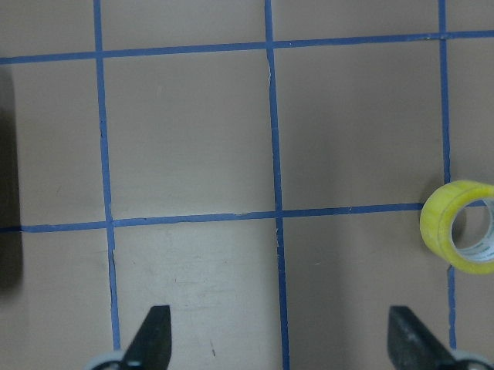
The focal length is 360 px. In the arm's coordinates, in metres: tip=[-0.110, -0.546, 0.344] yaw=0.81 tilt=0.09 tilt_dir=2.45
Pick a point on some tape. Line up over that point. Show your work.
Tape: pixel (443, 206)
Where the gripper would land: (259, 221)
Gap right in the picture ≈ 0.237 m
Gap up in the picture ≈ 0.025 m
Picture right, in the arm's axes = (cos(yaw), sin(yaw)) = (cos(0.81), sin(0.81)) = (0.689, 0.724)
Picture up, in the arm's axes = (-sin(yaw), cos(yaw)) = (-0.724, 0.689)
Move = gap right × picture right + gap up × picture up = 0.237 × (0.689, 0.724) + 0.025 × (-0.724, 0.689) = (0.145, 0.189) m
New position = tip + move = (-0.110, -0.546) + (0.145, 0.189) = (0.035, -0.357) m
Length of the move = √(0.145² + 0.189²) = 0.238 m
Lined up before the move (within 0.02 m)? 0.238 ≥ 0.02, so no
